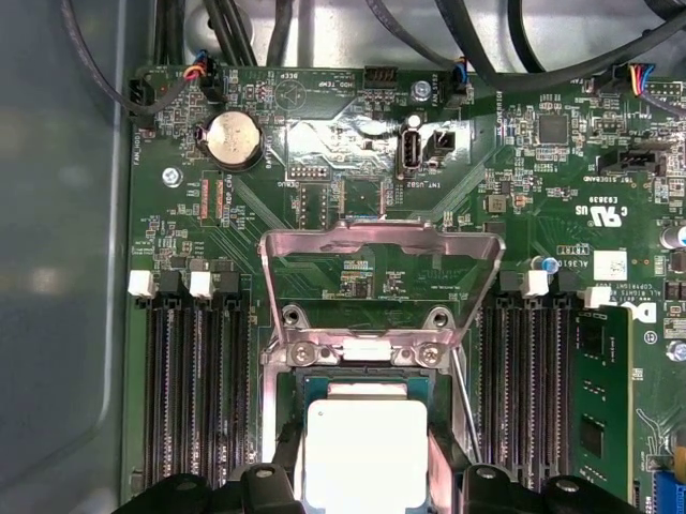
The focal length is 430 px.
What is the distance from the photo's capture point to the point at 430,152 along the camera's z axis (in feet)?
0.528

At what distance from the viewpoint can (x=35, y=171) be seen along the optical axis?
116 millimetres

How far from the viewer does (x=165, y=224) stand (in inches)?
6.35

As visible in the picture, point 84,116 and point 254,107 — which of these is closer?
point 84,116

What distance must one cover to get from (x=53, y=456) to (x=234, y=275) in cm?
7.5

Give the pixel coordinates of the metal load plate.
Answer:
(381, 239)

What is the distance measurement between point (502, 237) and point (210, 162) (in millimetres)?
115

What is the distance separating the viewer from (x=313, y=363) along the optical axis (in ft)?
0.513

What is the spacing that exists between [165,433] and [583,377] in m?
0.153

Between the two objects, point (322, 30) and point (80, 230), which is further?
point (322, 30)

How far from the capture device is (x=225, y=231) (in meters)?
0.162

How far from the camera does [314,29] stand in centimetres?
18.0

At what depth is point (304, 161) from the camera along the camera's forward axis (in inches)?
6.42

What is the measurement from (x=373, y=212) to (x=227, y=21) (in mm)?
101

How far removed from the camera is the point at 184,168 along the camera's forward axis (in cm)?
16.2

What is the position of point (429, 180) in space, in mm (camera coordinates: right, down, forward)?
(34, -32, 164)

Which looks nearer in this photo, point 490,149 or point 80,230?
point 80,230

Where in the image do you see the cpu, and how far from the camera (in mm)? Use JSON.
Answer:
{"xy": [364, 451], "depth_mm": 148}

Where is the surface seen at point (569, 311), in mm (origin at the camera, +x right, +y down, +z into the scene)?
(84, 18, 156)

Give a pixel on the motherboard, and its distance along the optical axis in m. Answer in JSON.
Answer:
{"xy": [515, 182], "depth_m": 0.164}
